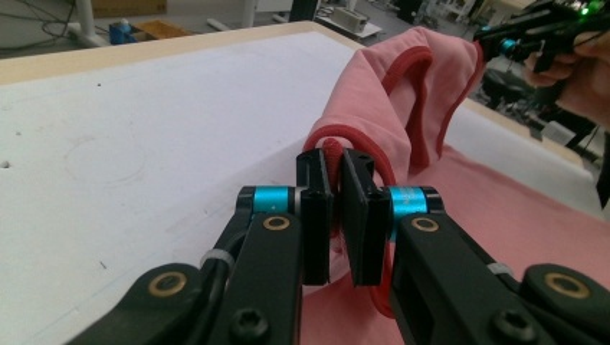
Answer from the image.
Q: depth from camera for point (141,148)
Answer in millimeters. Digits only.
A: 240
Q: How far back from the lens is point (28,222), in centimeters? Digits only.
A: 17.3
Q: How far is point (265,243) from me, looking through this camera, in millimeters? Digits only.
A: 66
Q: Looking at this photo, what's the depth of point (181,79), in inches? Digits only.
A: 13.1
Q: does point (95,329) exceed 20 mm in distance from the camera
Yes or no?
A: yes
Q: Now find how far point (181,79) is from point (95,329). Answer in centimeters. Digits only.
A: 32.8
